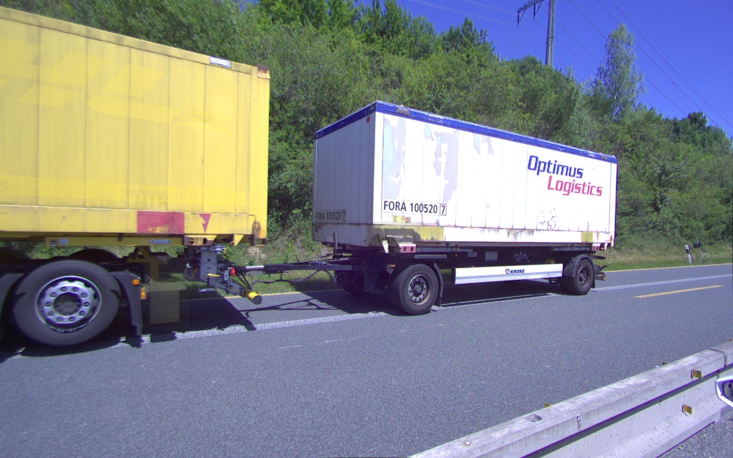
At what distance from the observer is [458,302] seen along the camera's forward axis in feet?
23.5

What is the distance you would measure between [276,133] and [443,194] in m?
3.12

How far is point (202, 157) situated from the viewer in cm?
477

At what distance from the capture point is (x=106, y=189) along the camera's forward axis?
14.0 feet

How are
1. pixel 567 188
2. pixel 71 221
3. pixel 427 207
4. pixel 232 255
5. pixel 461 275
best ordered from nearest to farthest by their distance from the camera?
pixel 71 221
pixel 232 255
pixel 427 207
pixel 461 275
pixel 567 188

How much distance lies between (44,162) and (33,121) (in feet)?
1.33

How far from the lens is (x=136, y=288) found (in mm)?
4529

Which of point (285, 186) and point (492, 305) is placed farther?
point (492, 305)

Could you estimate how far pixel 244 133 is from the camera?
5.00 metres

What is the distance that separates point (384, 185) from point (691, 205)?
32886mm

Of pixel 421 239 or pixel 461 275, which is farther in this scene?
pixel 461 275

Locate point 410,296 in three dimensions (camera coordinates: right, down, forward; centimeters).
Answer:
(89, 134, 810)

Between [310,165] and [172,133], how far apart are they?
1822 mm

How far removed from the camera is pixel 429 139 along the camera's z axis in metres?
6.59

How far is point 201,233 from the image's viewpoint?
4889 mm

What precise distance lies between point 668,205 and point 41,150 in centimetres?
3434

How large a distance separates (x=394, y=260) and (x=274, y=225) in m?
3.42

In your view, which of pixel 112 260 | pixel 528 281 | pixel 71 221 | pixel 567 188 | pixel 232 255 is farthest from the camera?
pixel 528 281

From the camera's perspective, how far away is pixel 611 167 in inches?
387

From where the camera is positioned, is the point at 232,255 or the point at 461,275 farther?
the point at 461,275

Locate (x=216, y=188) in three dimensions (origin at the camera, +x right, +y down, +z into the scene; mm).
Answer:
(-1974, -534, 4861)

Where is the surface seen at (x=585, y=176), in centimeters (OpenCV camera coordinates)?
(530, -131, 920)

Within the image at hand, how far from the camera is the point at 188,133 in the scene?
4.66 metres
